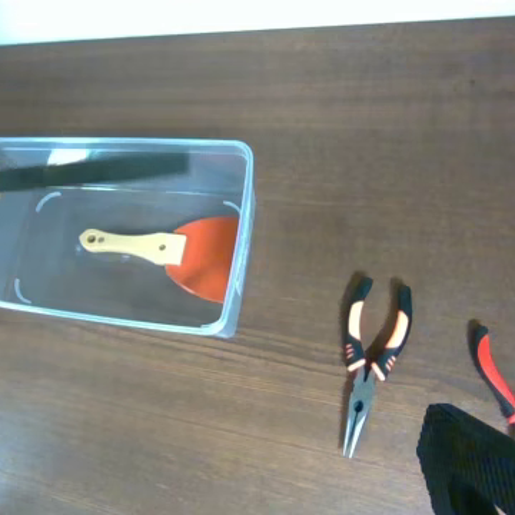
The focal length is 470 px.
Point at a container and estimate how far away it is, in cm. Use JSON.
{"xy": [17, 265], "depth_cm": 58.1}
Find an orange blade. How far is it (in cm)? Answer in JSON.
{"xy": [202, 272], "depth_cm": 49.9}
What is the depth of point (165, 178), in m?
0.539
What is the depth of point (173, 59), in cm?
62.5
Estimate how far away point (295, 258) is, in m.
0.492
